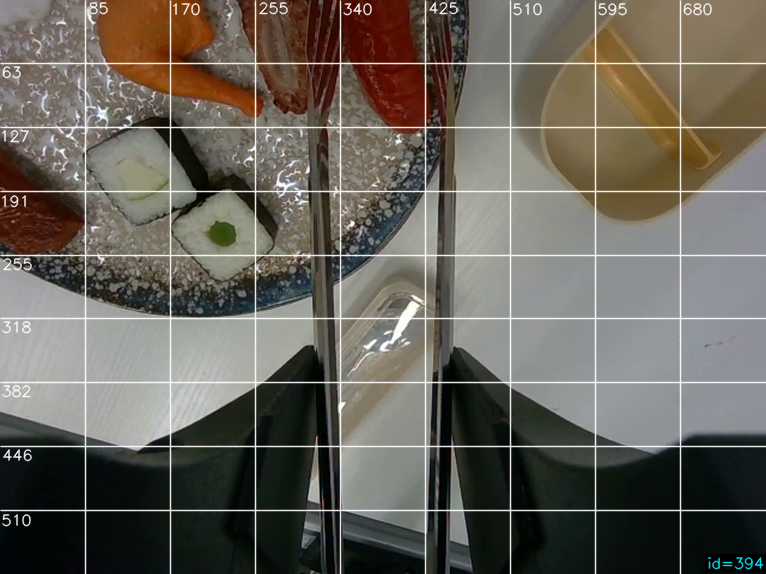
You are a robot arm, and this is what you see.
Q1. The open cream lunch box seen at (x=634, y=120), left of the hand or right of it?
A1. right

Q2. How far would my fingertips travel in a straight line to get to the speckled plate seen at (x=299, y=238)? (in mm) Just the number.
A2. 135

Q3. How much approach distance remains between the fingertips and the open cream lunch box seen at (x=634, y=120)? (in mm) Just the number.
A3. 151

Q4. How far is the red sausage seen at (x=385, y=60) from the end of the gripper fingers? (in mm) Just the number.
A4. 129

